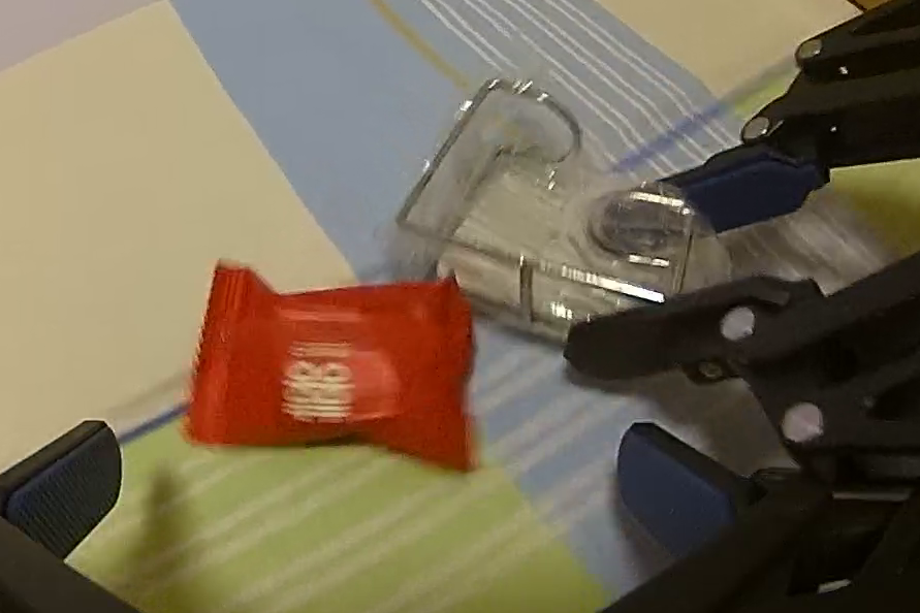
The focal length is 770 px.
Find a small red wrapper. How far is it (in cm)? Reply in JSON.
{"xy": [350, 363], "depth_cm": 17.4}
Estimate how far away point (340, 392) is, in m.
0.172
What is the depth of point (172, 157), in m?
0.240
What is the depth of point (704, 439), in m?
0.171
